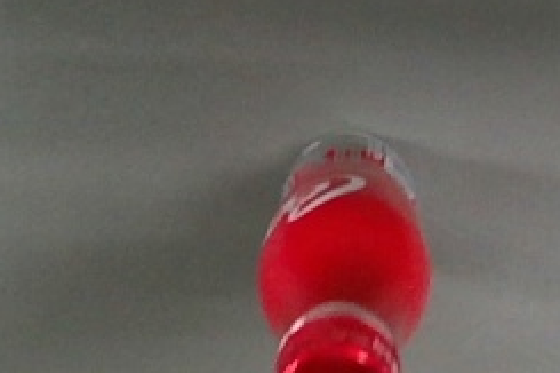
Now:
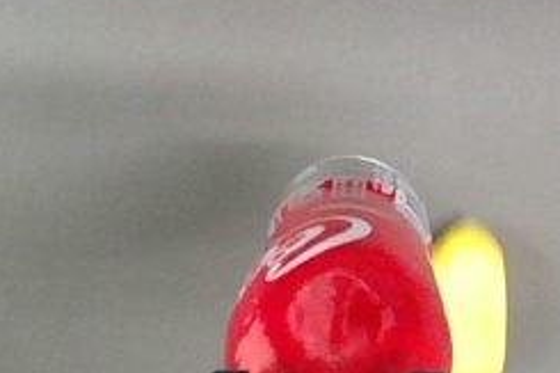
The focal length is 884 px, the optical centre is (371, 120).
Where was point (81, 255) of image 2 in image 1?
out of view
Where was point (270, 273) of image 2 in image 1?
moved
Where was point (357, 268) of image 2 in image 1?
moved
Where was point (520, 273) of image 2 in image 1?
out of view
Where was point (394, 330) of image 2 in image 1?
moved
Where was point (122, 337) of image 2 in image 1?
out of view
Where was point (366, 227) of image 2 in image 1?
moved
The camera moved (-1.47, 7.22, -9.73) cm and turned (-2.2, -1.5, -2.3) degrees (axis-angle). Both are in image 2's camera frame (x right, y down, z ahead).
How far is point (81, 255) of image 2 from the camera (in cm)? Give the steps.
In image 1: out of view, so can't triangulate
Depth by eye ≈ 49.7 cm
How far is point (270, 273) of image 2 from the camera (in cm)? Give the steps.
In image 1: it moved, so can't triangulate
Depth by eye ≈ 18.2 cm
